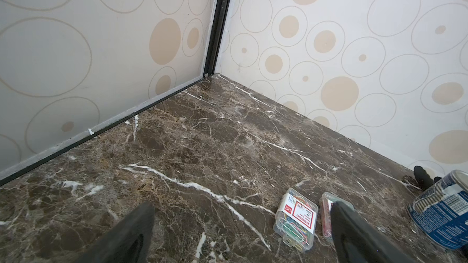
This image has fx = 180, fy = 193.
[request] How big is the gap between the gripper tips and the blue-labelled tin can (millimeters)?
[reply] 449 mm
